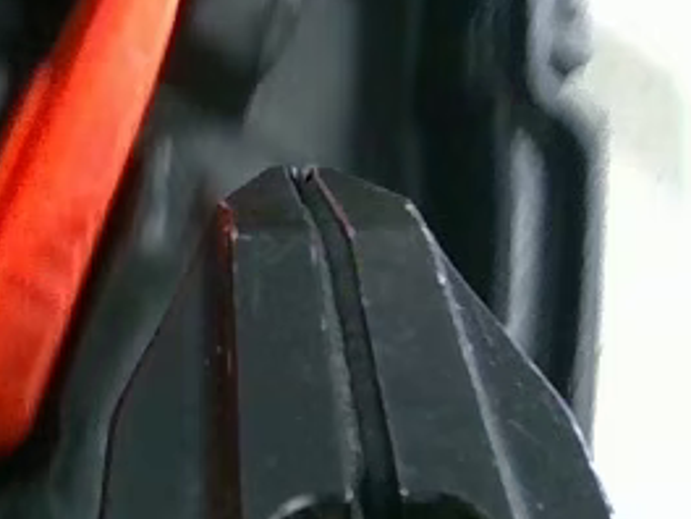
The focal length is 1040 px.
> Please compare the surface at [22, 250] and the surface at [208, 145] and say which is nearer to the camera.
The surface at [22, 250]
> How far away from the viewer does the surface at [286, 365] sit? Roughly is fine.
Approximately 7 centimetres
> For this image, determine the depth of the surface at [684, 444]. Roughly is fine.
Approximately 20 centimetres
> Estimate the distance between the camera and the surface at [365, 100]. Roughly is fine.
Approximately 17 centimetres
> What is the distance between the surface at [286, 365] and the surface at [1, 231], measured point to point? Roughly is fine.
Approximately 5 centimetres
